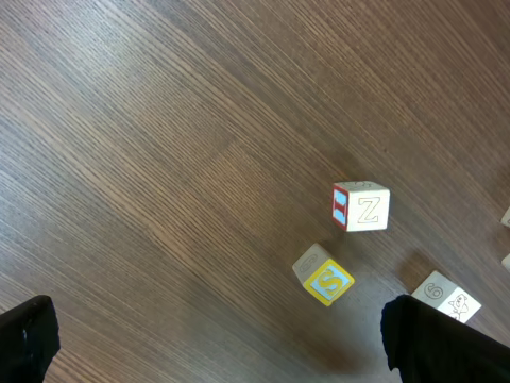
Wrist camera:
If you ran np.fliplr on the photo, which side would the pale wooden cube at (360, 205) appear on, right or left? Left.
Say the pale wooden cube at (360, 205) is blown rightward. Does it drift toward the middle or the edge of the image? The edge.
